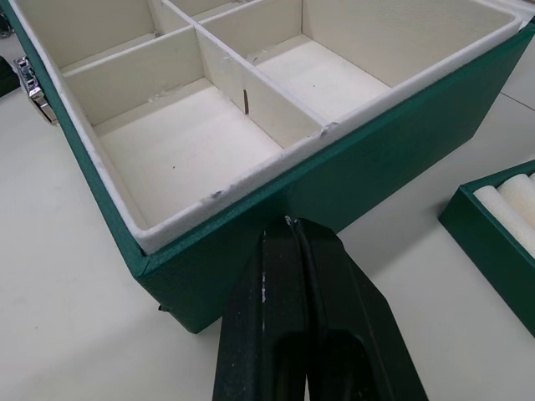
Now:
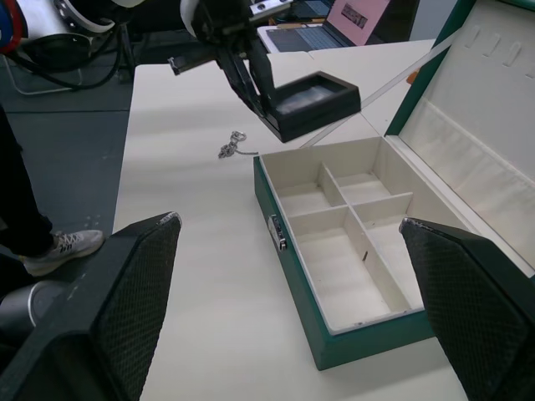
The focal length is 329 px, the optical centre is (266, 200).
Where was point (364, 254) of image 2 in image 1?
[243, 98]
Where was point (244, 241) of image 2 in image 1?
[29, 151]
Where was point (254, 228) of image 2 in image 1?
[49, 126]
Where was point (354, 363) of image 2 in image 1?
hidden
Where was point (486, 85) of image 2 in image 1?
out of view
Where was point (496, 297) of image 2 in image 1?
on the gripper
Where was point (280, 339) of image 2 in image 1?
[106, 302]
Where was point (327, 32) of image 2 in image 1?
out of view
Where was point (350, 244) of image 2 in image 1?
[221, 97]
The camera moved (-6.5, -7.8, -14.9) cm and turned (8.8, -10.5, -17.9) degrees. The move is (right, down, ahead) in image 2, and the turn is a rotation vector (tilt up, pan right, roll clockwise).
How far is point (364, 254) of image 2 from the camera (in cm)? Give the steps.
In image 1: (243, 98)
Lens distortion: small
With the camera's turn undone = (243, 98) rotated by (-8.8, 10.5, 17.9) degrees = (326, 157)
Shift in y = 157 - 254 = -97 px
Pixels from centre = 157 - 200 = -43 px
Depth = (focal length × move down - pixels from centre × move ahead) / shift = (329 × (-7.8) - (-43) × (-14.9)) / (-97) = (-2566.2 - 640.7) / (-97) = -3206.9 / (-97) = 33.1 cm
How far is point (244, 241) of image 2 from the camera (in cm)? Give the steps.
In image 1: (29, 151)
Lens distortion: small
With the camera's turn undone = (29, 151) rotated by (-8.8, 10.5, 17.9) degrees = (129, 150)
Shift in x = 129 - 244 = -115 px
Pixels from centre = 129 - 266 = -137 px
Depth = (focal length × move right - pixels from centre × move ahead) / shift = (329 × (-6.5) - (-137) × (-14.9)) / (-115) = (-2138.5 - 2041.3) / (-115) = -4179.8 / (-115) = 36.3 cm
